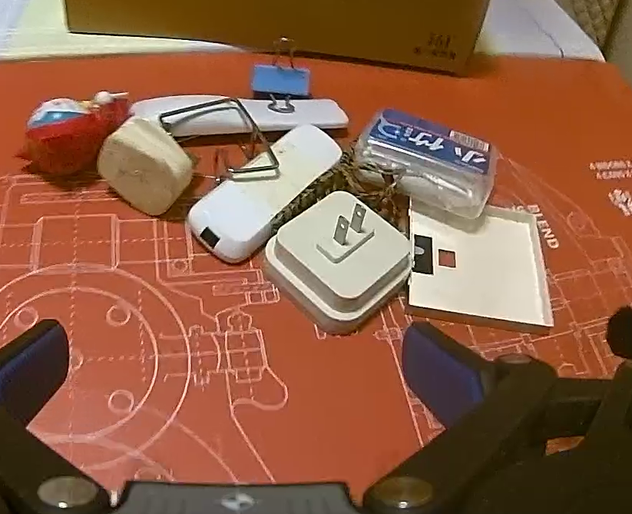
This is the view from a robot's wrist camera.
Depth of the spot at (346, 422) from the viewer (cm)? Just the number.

27

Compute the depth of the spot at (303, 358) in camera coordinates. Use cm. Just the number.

29

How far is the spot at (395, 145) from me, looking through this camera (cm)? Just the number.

34

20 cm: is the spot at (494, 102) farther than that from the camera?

yes

